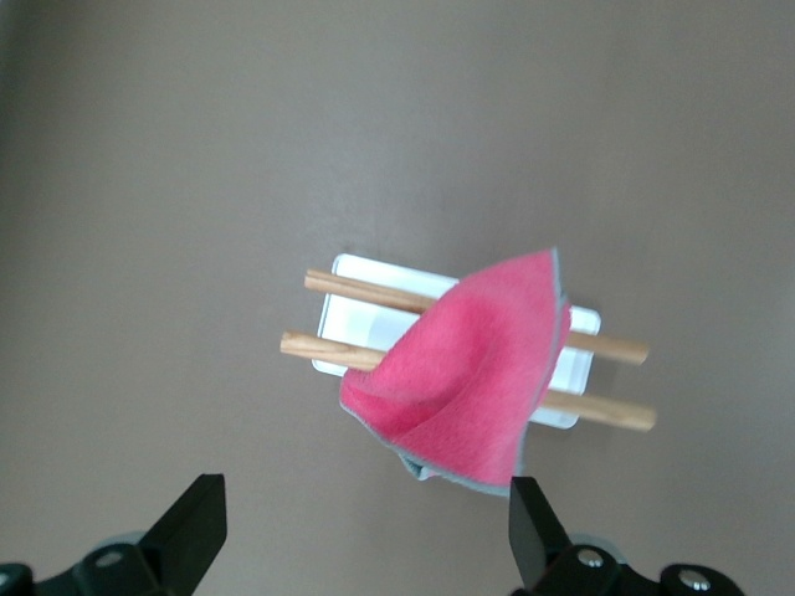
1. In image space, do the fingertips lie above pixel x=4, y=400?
No.
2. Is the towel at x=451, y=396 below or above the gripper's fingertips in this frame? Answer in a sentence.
In the frame, the towel at x=451, y=396 is above the gripper's fingertips.
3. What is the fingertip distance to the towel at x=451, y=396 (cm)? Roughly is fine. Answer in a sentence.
Right now, the towel at x=451, y=396 is 13 centimeters from the gripper tips.
